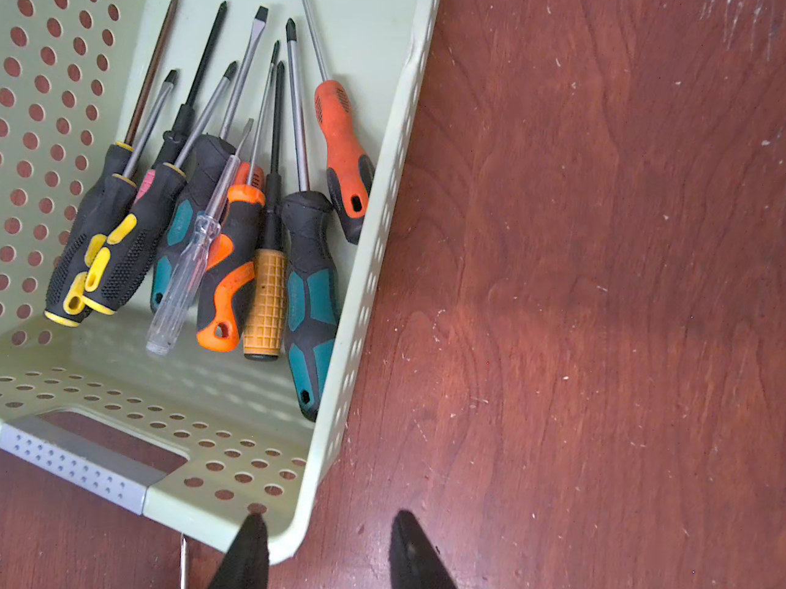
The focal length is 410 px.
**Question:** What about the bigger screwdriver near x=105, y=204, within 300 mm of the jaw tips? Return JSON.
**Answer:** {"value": true}

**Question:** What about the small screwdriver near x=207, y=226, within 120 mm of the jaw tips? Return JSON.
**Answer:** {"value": false}

